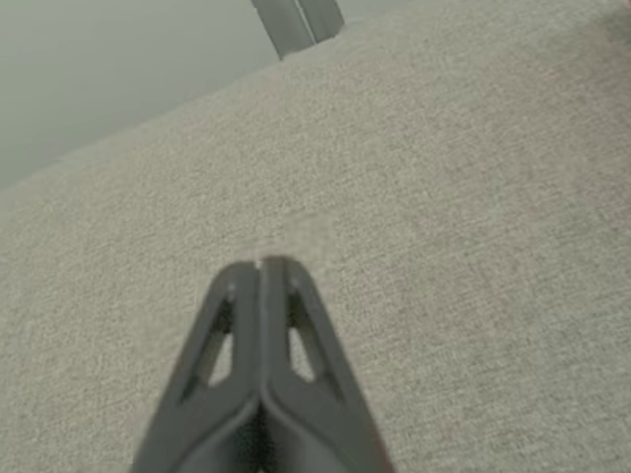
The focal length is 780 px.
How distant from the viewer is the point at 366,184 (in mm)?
314

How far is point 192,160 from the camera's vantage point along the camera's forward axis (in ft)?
1.289

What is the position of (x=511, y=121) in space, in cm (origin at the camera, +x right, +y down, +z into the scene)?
(7.5, -4.4, 30.8)

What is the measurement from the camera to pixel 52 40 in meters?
0.739

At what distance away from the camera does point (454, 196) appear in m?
0.287

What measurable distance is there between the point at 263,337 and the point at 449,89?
274 millimetres

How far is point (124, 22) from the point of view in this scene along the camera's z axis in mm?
736

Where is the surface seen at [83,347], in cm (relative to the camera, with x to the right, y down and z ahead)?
(-9.3, 4.5, 30.8)

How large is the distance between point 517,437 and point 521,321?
38 millimetres

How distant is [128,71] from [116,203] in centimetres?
40.8

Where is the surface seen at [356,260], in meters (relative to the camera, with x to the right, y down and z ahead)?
(0.015, 0.008, 0.282)

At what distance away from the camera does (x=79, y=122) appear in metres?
0.791

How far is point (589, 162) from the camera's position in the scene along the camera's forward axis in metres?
0.275

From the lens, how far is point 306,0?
748 millimetres

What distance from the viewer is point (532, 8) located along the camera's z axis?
1.227 ft
